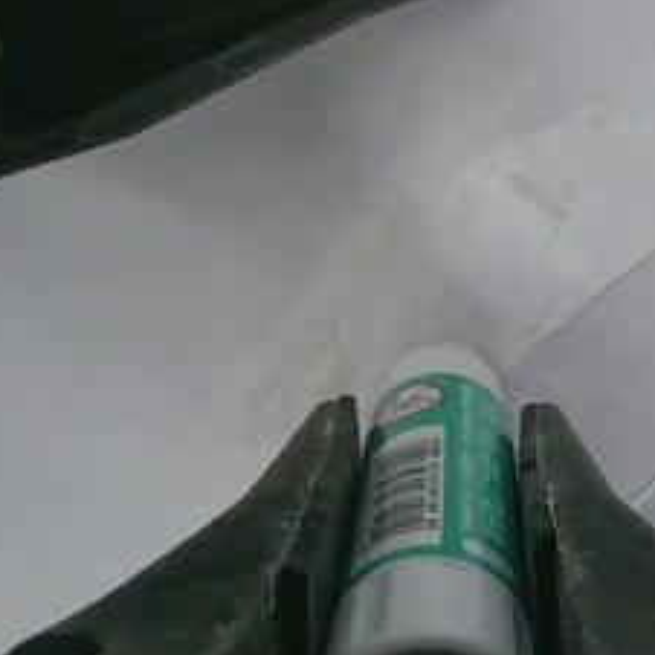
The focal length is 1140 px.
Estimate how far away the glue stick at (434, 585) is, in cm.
9.0
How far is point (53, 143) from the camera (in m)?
0.091
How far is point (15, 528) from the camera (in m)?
0.183
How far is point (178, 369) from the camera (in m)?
0.172
